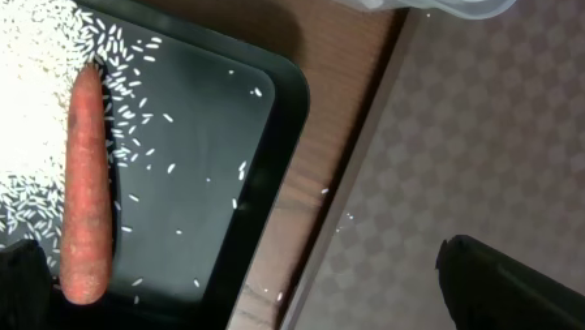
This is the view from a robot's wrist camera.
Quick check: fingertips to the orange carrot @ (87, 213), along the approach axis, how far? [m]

0.109 metres

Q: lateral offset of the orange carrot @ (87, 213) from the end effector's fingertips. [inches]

3.2 inches left

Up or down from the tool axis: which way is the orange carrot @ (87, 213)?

down

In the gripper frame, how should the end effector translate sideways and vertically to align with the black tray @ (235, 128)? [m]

0.003 metres left, 0.049 metres down

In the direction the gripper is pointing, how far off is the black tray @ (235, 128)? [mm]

154 millimetres

